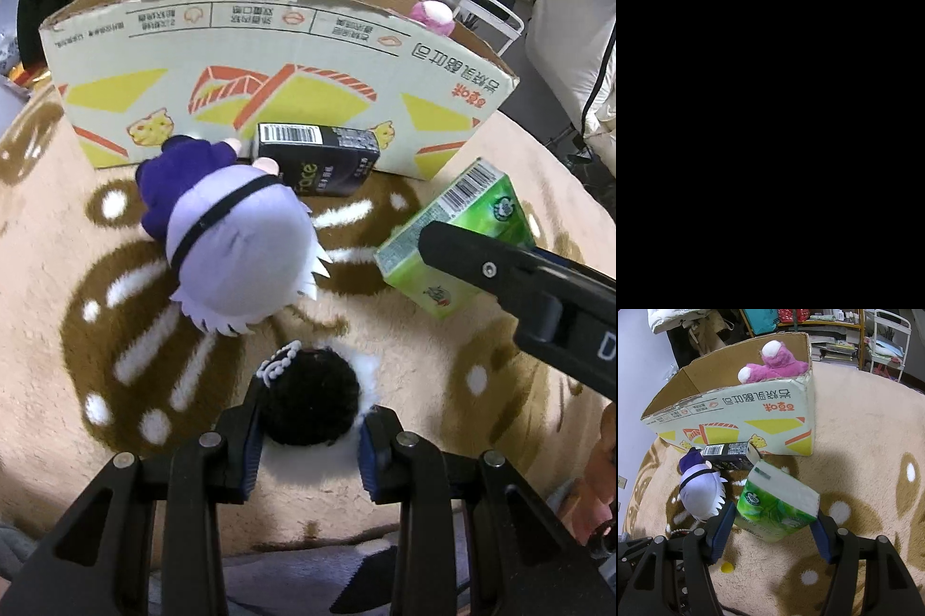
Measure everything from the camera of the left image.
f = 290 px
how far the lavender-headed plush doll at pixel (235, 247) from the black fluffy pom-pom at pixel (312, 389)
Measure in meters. 0.059 m
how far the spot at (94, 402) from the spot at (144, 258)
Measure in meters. 0.083 m
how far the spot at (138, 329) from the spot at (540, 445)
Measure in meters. 0.324 m
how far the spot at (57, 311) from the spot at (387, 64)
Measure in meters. 0.212 m
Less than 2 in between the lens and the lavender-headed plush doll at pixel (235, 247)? no
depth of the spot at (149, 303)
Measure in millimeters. 135 mm
